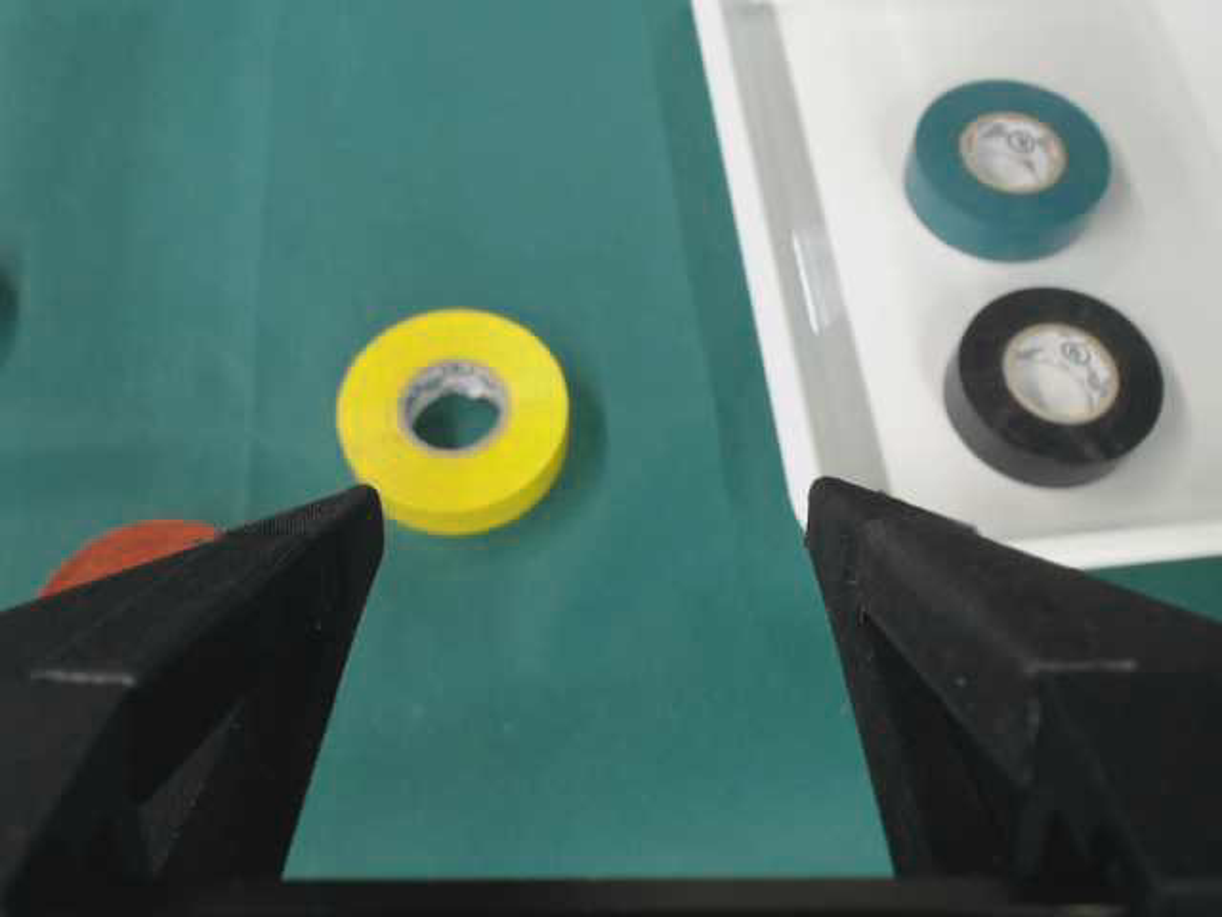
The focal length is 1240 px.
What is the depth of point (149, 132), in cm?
46.0
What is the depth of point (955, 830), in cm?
11.7
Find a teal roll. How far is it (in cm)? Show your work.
Location: (1007, 167)
Edge pixels: (915, 135), (1092, 206)
Apparent size = √((1092 − 915)² + (206 − 135)²) = 191 px
True size ≈ 6.6 cm
Depth = focal length × true size ÷ apparent size = 1240 × 6.6 ÷ 191 = 42.8 cm
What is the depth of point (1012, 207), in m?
0.425
